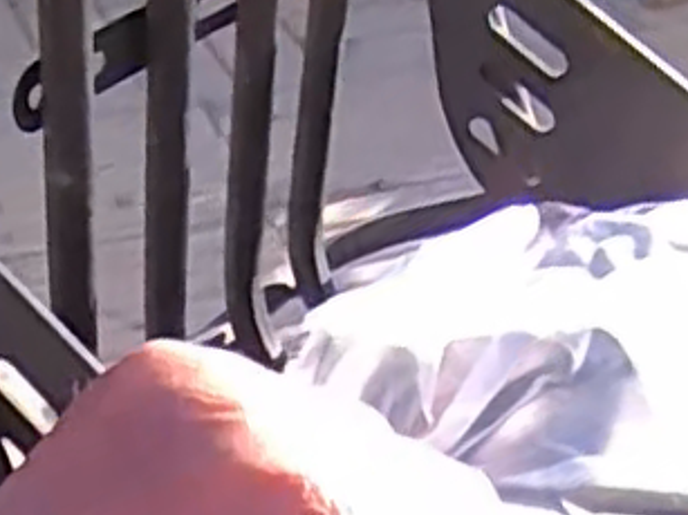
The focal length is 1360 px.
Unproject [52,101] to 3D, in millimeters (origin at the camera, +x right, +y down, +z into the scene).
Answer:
(-69, -37, 320)

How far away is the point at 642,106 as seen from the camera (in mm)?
424

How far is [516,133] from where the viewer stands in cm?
45.3

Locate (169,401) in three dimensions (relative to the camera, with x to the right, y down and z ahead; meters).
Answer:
(-0.027, 0.022, 0.211)

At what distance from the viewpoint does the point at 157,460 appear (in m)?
0.204

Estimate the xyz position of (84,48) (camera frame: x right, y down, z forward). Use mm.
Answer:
(-61, -49, 314)

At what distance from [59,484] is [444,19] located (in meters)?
0.272

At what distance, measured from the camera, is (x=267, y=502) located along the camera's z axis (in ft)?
0.632

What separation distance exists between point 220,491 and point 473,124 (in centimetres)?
27.8

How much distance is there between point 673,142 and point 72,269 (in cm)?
19.0

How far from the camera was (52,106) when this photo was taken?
320 millimetres

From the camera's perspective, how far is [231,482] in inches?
7.74

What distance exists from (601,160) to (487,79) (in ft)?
0.151

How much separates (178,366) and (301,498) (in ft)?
0.114

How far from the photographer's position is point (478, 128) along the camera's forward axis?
45.6 cm

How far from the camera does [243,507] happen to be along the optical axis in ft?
0.634

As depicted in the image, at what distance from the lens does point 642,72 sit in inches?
16.65
